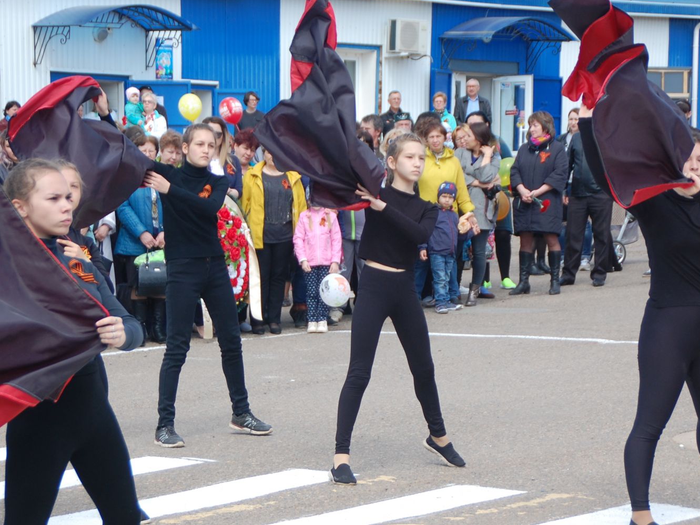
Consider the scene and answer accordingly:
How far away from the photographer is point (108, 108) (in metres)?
7.82

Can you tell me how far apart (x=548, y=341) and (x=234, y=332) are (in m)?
4.92

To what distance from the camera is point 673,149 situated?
5.88 m

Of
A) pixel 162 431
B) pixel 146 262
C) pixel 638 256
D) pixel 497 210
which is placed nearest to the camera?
pixel 162 431

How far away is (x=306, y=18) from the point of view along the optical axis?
7551 mm

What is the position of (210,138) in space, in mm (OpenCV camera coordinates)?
(-927, -824, 8308)

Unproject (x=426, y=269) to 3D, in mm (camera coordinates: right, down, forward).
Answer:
(910, 84, 14870)

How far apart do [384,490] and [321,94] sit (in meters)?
2.33

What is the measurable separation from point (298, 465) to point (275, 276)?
600 cm

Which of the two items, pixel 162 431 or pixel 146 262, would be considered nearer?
pixel 162 431

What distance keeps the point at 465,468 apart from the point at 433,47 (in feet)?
62.8

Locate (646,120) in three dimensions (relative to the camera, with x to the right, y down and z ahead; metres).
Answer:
(1.40, -0.67, 5.93)

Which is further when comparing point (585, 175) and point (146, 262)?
point (585, 175)

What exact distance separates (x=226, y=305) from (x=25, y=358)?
4.18 m

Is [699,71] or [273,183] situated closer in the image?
[273,183]

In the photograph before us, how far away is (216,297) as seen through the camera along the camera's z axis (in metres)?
8.32

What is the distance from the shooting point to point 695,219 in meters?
6.08

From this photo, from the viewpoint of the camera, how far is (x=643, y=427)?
618 cm

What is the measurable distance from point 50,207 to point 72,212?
0.53m

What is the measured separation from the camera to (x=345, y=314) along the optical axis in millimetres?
14806

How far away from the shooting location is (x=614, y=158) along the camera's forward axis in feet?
19.5

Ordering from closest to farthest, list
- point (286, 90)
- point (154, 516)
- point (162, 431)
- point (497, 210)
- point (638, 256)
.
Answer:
point (154, 516) < point (162, 431) < point (497, 210) < point (638, 256) < point (286, 90)

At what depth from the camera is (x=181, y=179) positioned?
8302mm
